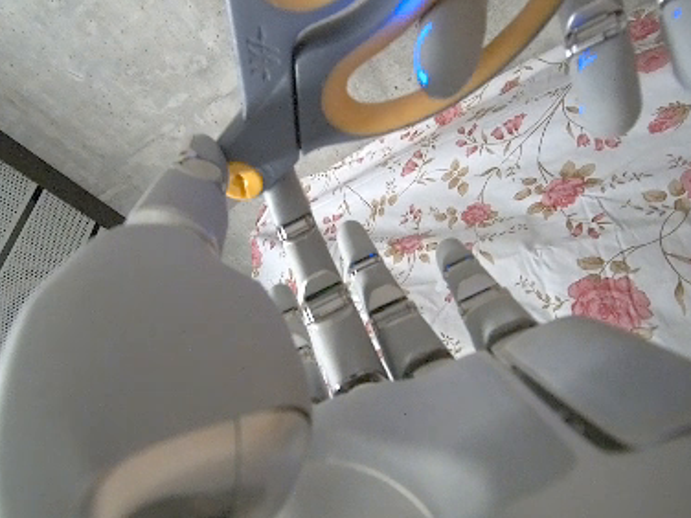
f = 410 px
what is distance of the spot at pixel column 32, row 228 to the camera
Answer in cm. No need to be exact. roughly 117 cm
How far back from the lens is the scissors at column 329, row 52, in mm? roughly 104 mm
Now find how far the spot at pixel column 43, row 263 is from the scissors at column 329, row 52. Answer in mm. roughly 1418 mm
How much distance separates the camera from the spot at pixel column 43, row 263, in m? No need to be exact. roughly 1.17 m
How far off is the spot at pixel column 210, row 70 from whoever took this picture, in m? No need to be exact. roughly 0.99 m
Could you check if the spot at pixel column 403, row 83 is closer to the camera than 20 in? no
